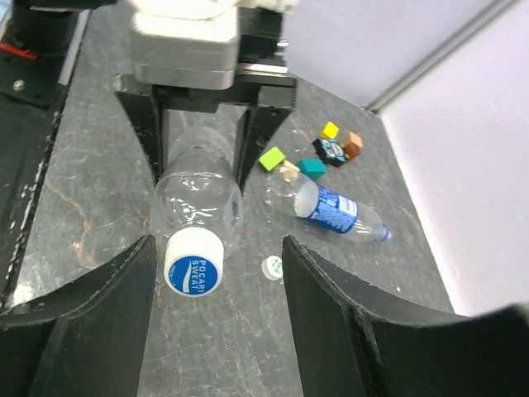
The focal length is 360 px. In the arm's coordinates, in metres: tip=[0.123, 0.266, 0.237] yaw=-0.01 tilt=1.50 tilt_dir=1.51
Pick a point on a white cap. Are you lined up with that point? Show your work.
White cap: at (193, 263)
Spot straight below the gripper: (188, 264)
Offset right in the picture ≈ 0.002 m
Offset up in the picture ≈ 0.001 m
Picture right, in the arm's axes = (cos(yaw), sin(yaw)) = (cos(-0.01), sin(-0.01)) = (1.000, -0.010)
Picture up, in the arm's axes = (-sin(yaw), cos(yaw)) = (0.010, 1.000)
Move = offset right × picture right + offset up × picture up = 0.002 × (1.000, -0.010) + 0.001 × (0.010, 1.000) = (0.002, 0.001) m
New position = tip + move = (0.123, 0.266) + (0.002, 0.001) = (0.125, 0.267) m
Length of the move = √(0.002² + 0.001²) = 0.002 m
Lined up (within 0.02 m)? 0.002 < 0.02, so yes
